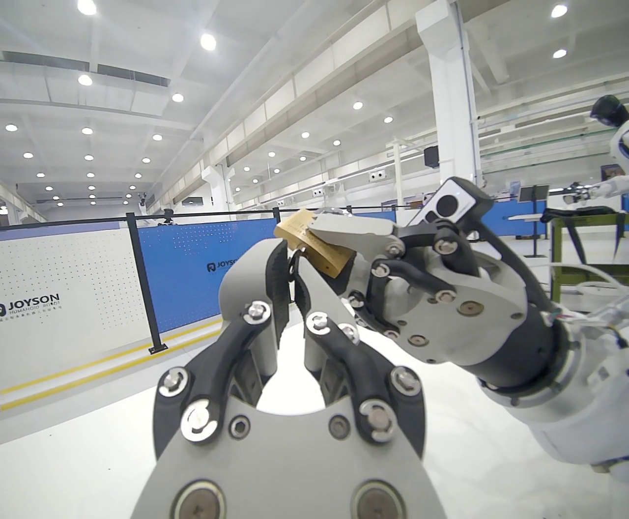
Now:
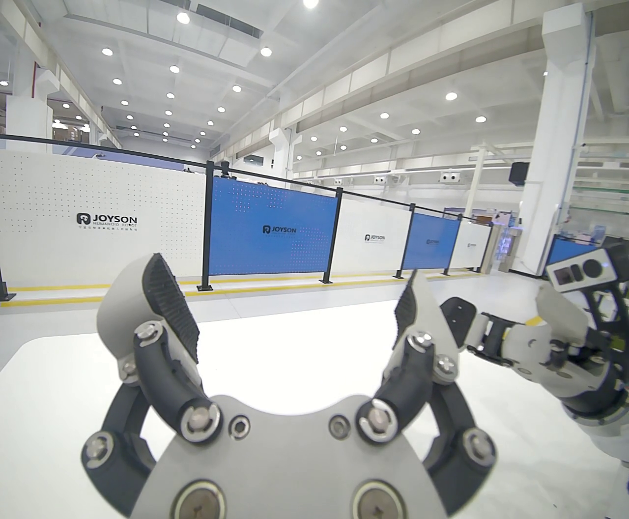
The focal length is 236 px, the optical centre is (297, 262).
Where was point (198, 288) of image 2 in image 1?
[151, 350]
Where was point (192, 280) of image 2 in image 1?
[142, 344]
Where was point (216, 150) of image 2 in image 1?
[151, 200]
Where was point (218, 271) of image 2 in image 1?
[169, 325]
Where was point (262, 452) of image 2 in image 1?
on the gripper
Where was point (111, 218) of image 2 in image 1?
[28, 302]
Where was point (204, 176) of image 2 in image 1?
[128, 229]
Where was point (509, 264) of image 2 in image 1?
hidden
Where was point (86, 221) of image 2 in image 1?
[3, 312]
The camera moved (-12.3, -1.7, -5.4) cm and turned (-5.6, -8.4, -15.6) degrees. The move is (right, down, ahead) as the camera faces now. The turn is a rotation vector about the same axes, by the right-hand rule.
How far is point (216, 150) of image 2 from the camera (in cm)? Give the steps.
Same point in image 1: (151, 200)
Lens distortion: small
With the camera's turn undone = (151, 200) rotated by (5.6, 8.4, 15.6) degrees = (214, 148)
Parallax in x = 214 - 216 = -2 px, too small to triangulate
Depth by eye ~ 920.9 cm
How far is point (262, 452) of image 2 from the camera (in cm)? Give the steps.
Same point in image 1: it moves with the camera, so can't triangulate
Depth by eye ~ 6.6 cm
